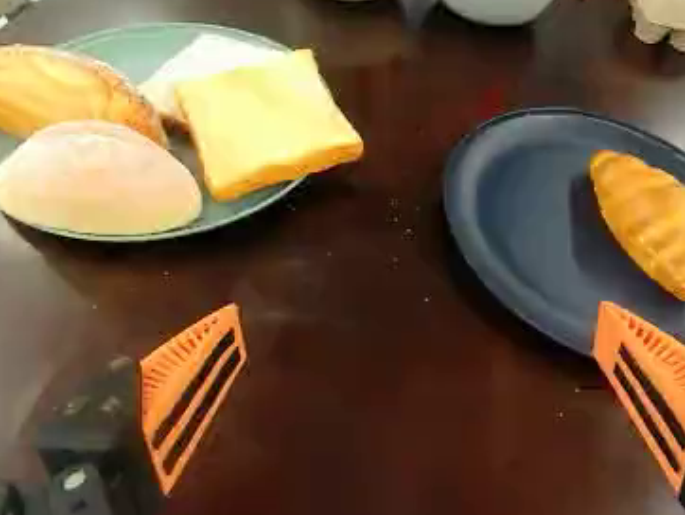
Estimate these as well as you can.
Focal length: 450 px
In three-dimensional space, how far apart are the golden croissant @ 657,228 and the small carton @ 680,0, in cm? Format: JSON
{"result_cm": 37.3}
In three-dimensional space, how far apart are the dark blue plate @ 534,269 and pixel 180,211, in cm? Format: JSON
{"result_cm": 24.1}
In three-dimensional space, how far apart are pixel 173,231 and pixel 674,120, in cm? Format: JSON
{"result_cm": 48.6}
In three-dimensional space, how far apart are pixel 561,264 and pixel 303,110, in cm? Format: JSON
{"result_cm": 22.4}
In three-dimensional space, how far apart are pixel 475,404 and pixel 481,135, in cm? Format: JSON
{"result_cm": 22.8}
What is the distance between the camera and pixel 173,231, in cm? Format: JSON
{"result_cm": 31.3}
